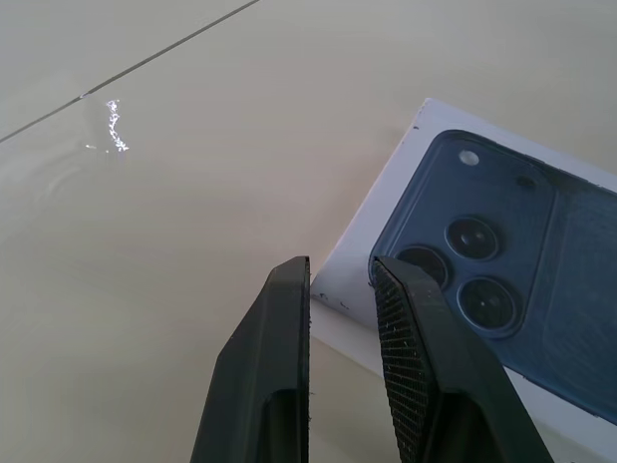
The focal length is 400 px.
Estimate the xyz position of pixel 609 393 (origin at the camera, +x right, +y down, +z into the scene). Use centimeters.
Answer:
(7.1, 3.8, 9.2)

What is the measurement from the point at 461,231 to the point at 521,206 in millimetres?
24

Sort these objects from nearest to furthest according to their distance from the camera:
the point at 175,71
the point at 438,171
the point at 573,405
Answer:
the point at 573,405 < the point at 438,171 < the point at 175,71

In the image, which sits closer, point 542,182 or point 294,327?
point 294,327

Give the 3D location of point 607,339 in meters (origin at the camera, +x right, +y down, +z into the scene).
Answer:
(0.076, 0.028, 0.099)

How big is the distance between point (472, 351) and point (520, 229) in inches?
2.69

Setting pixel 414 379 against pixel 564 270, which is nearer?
pixel 414 379

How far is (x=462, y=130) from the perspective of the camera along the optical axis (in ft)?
0.452

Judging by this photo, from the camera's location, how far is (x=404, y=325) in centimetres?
7.2

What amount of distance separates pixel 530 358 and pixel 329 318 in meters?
0.052

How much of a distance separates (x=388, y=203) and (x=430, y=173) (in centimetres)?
1.8

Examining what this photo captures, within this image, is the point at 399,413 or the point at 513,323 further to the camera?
the point at 513,323

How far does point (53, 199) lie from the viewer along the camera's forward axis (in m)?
0.142

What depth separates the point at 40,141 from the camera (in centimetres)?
15.6

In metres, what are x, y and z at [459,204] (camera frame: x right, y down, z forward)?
(0.046, -0.008, 0.120)

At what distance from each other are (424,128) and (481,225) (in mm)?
42

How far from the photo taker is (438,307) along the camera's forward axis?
71mm

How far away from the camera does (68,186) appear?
146 millimetres

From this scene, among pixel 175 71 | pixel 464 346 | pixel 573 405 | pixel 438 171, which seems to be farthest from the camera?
pixel 175 71

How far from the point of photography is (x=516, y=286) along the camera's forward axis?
0.352 feet

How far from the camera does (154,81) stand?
7.13 inches

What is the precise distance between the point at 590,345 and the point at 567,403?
17 mm

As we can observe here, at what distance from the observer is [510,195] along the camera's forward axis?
0.125 meters
